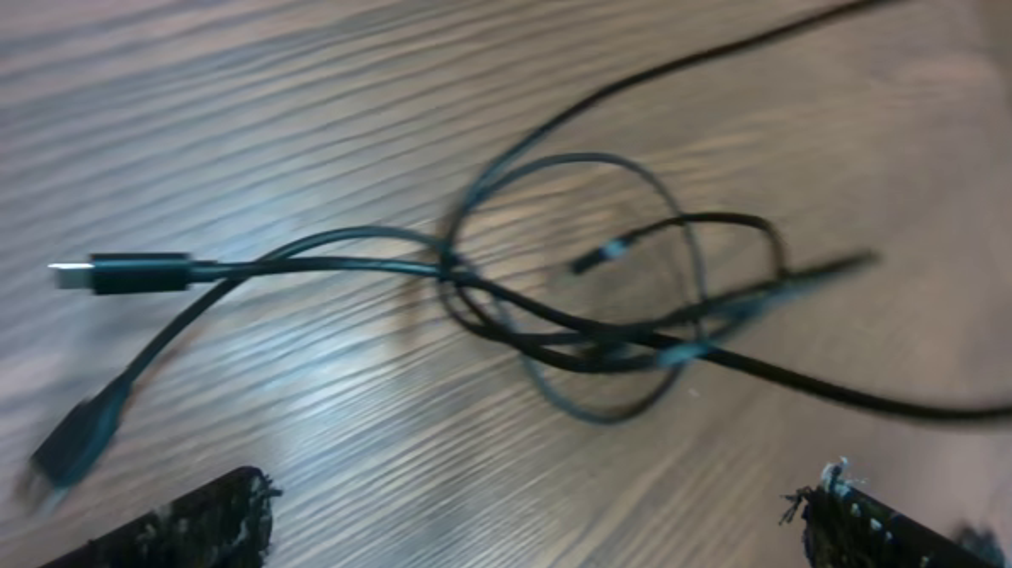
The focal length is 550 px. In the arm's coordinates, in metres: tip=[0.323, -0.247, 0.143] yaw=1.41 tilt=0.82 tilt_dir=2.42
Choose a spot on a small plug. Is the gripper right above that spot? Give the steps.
Small plug: at (65, 456)
Going straight down, the gripper lands at: (356, 455)
Offset right in the image ~ -0.094 m
Offset up in the image ~ 0.001 m
Image right, in the arm's axes = (cos(yaw), sin(yaw)) = (cos(1.41), sin(1.41)) = (0.160, 0.987)
Image up, in the arm's axes = (-sin(yaw), cos(yaw)) = (-0.987, 0.160)
Move = offset right * image right + offset up * image up = -0.094 * (0.160, 0.987) + 0.001 * (-0.987, 0.160) = (-0.016, -0.093) m
Target = tip + move = (0.323, -0.247) + (-0.016, -0.093) = (0.307, -0.340) m
Distance to move = sqrt((-0.016)**2 + (-0.093)**2) = 0.094 m
Lined up (within 0.02 m)? 0.094 >= 0.02, so no
